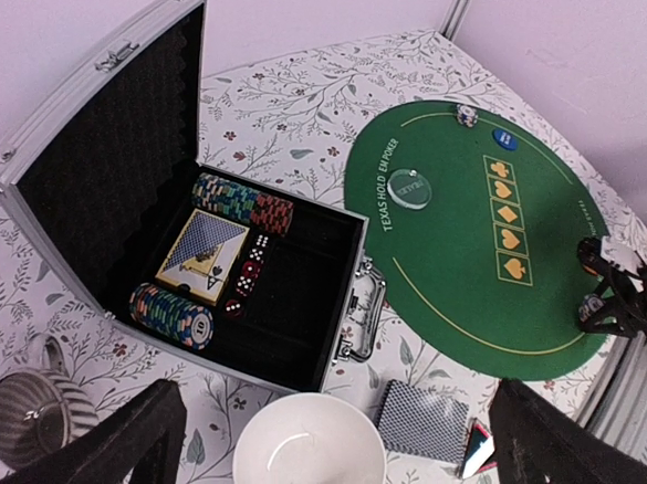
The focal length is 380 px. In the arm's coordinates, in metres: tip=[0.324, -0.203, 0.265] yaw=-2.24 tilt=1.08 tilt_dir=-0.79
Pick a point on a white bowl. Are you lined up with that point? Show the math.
White bowl: at (309, 439)
Going straight down, the gripper lands at: (278, 432)
Gap right in the image ~ 0.028 m
Gap up in the image ~ -0.003 m
Image right, in the arm's axes = (cos(yaw), sin(yaw)) = (cos(-2.24), sin(-2.24)) = (-0.620, -0.784)
Image up, in the arm's axes = (-sin(yaw), cos(yaw)) = (0.784, -0.620)
Move = gap right * image right + gap up * image up = 0.028 * (-0.620, -0.784) + (-0.003) * (0.784, -0.620) = (-0.020, -0.020) m
Target = tip + move = (0.324, -0.203) + (-0.020, -0.020) = (0.304, -0.223) m
Distance to move = sqrt((-0.020)**2 + (-0.020)**2) = 0.028 m
Lined up (within 0.02 m)? 0.028 >= 0.02, so no
